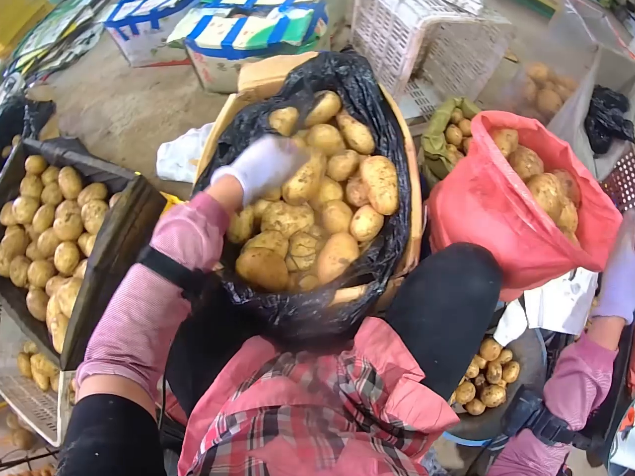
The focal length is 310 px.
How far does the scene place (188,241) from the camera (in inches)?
11.78

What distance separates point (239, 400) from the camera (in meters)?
0.382

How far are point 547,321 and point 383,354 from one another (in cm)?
60.9

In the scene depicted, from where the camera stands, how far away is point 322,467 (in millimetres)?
212

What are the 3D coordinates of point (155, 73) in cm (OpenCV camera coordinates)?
(-72.1, -75.9, 109.2)

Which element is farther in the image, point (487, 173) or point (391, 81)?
point (391, 81)

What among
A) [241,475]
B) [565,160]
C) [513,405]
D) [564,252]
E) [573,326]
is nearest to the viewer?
[241,475]

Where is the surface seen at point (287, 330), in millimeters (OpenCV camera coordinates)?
(-52, 159, 507)

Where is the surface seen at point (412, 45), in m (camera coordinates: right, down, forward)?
(0.219, -0.450, 0.582)

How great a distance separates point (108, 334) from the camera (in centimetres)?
23.3

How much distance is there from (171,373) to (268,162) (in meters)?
0.382

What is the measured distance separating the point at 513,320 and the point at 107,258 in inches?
36.63

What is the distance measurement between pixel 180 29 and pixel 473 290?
3.398 feet

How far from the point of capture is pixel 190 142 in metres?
0.963

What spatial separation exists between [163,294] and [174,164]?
0.779 meters

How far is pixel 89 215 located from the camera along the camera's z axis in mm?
539

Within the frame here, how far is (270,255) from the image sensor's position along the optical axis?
531mm

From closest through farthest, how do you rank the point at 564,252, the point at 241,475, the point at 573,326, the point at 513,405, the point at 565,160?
the point at 241,475 < the point at 513,405 < the point at 564,252 < the point at 565,160 < the point at 573,326

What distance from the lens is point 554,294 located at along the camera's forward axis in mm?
650

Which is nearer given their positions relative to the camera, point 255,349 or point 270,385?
point 270,385

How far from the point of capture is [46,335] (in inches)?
16.15

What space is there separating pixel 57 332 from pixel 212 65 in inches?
33.96

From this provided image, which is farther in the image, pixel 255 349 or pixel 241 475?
pixel 255 349
